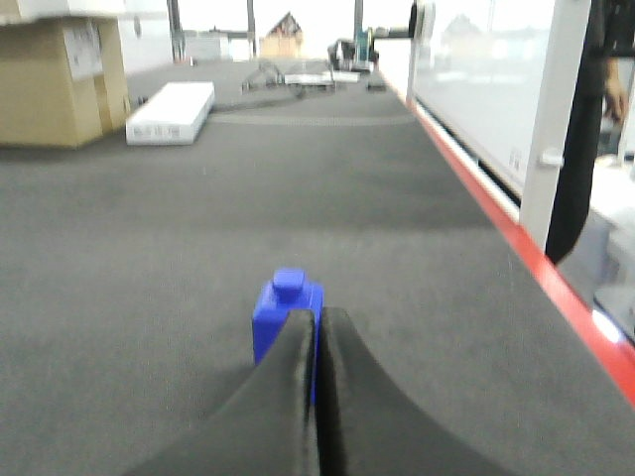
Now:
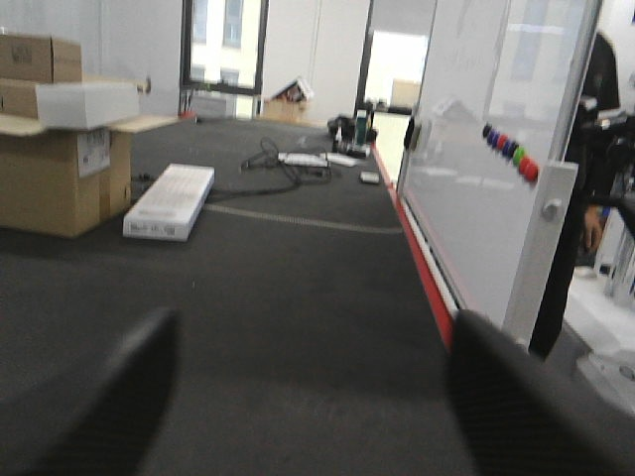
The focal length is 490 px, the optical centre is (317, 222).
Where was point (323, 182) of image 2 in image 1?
[329, 95]
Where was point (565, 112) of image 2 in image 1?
out of view
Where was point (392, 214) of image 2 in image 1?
[403, 110]
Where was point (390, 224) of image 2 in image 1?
[402, 116]
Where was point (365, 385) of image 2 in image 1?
[391, 225]
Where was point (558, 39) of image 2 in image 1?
out of view
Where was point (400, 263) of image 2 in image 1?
[416, 141]
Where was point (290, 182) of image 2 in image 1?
[293, 95]
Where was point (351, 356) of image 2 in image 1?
[374, 207]
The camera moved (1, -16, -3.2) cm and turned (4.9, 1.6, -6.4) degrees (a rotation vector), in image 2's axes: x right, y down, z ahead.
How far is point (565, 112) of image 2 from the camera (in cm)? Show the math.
Same point in image 1: out of view, so can't triangulate
Depth by eye ≈ 59.8 cm
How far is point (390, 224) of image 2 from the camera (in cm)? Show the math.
Same point in image 1: (402, 116)
Lens distortion: small
Without the rotation = (402, 116) rotated by (-4.9, -1.6, 6.4) degrees = (396, 169)
Shift in y = 169 − 224 = -55 px
Pixels from centre = 169 − 222 = -53 px
Depth = (focal length × move down − pixels from centre × move ahead) ÷ shift = (490 × (-16) − (-53) × (-3.2)) ÷ (-55) = (-7840 − 169.6) ÷ (-55) = -8009.6 ÷ (-55) = 145.6 cm
